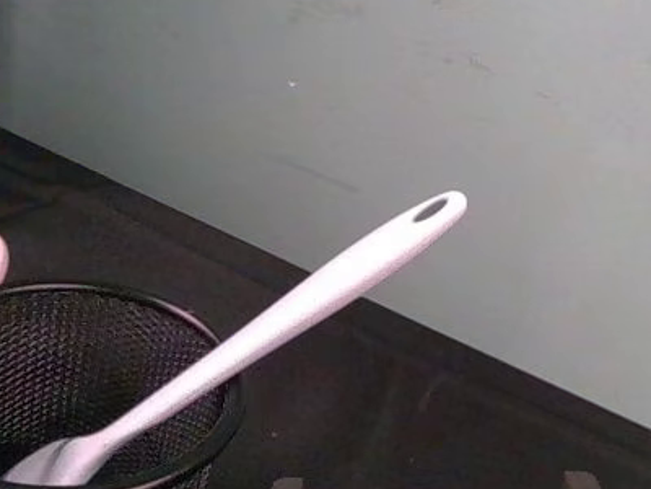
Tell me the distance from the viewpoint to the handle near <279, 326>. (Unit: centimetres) From the viewpoint of this photo, the handle near <279, 326> is 18.6 centimetres away.
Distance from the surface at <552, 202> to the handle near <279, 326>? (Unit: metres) The handle near <279, 326> and the surface at <552, 202> sit about 0.563 metres from each other.
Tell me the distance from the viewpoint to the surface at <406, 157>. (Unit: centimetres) In this image, the depth of the surface at <406, 157> is roughly 72.9 centimetres.
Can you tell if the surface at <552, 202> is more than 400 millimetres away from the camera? yes
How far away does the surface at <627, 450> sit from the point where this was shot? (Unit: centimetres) The range from the camera to the surface at <627, 450> is 36.3 centimetres.
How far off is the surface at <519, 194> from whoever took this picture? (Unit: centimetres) The surface at <519, 194> is at a depth of 69.2 centimetres.
